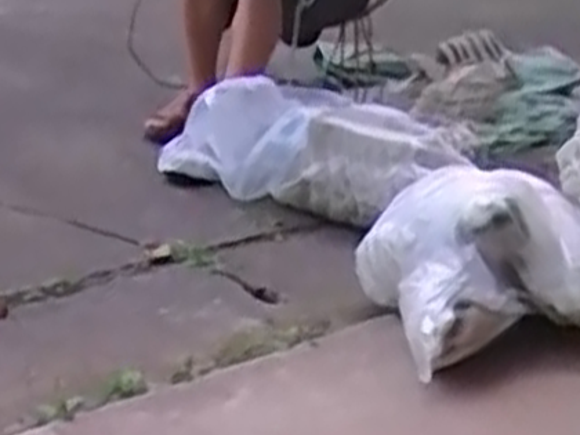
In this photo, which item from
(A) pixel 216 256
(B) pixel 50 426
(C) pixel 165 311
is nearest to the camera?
(B) pixel 50 426

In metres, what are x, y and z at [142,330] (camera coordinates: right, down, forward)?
(-0.237, 0.183, 1.759)

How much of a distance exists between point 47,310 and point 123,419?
17.81 inches

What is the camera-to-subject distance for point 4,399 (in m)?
1.601

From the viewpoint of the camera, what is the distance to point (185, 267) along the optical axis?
2.156 metres

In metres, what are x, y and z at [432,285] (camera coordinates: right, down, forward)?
(0.215, 0.102, 1.671)

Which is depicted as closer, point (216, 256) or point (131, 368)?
point (131, 368)

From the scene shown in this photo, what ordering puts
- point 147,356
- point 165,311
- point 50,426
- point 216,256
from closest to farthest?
1. point 50,426
2. point 147,356
3. point 165,311
4. point 216,256

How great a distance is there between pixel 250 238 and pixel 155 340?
2.149 feet

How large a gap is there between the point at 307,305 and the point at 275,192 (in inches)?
19.11

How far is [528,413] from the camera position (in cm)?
159.5

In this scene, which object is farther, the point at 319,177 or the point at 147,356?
the point at 319,177

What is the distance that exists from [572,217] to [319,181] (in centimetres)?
64.5

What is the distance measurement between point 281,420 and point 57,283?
66.1 cm

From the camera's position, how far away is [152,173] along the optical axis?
8.137 ft

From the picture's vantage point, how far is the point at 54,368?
163.9 centimetres

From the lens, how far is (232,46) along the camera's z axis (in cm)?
273.1

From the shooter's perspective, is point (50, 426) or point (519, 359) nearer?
point (50, 426)

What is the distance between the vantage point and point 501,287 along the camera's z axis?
1.751 m

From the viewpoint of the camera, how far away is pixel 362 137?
2302mm

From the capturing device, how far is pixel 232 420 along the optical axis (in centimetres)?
150.9

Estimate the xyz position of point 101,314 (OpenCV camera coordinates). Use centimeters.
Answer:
(-32.0, 16.4, 184.9)

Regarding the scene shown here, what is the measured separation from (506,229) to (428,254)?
13.2 cm
